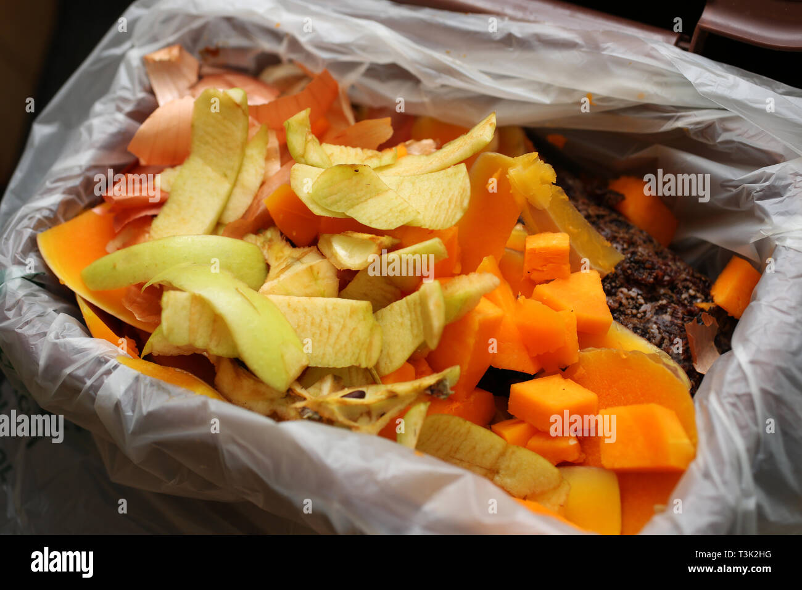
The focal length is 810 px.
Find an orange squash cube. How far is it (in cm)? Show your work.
Location: (508, 328)
Opposite edges: (489, 256), (520, 371)
Size in pixels = sqrt((520 - 489)**2 + (371 - 256)**2) = 119 px
True size ~ 4.1 cm
Depth = focal length * true size / size in pixels = 810 * 4.1 / 119 = 27.9 cm
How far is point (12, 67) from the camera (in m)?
0.415
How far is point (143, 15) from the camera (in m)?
0.359
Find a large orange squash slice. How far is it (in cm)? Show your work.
Location: (81, 253)
Opposite edges: (65, 222), (145, 330)
Size in pixels = sqrt((145 - 65)**2 + (330 - 222)**2) = 134 px
True size ~ 5.2 cm
Depth = focal length * true size / size in pixels = 810 * 5.2 / 134 = 31.4 cm
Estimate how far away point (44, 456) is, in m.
0.357
